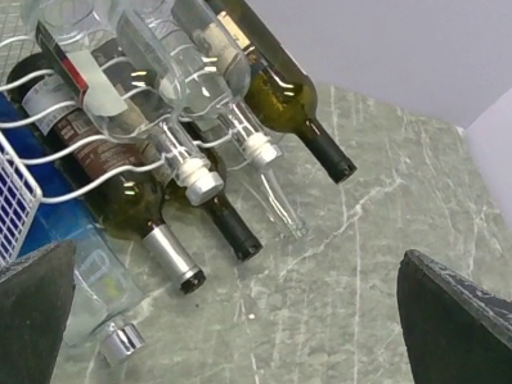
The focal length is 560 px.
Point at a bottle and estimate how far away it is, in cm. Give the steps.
Position in the image: (281, 96)
Endpoints: (248, 90), (290, 58)
Size in pixels = sqrt((290 - 248)^2 + (90 - 58)^2) = 53 px
Physical size: about 5.8 cm
Distance from the camera = focal length * physical size / size in pixels = 560 * 5.8 / 53 = 61.3 cm
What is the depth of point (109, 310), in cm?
45.7
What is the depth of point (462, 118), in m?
1.146
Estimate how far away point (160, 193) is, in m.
0.570
